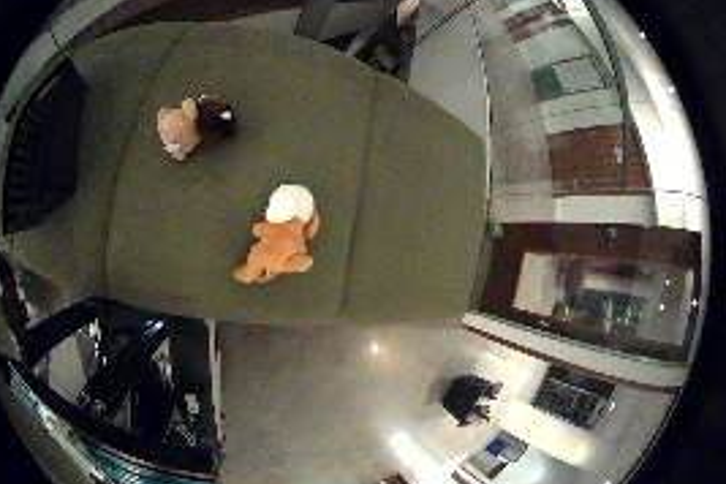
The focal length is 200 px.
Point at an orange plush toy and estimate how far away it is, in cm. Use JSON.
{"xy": [292, 221], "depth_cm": 34.3}
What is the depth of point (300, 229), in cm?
35.5
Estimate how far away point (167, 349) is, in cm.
40.5
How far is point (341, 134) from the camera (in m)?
0.453
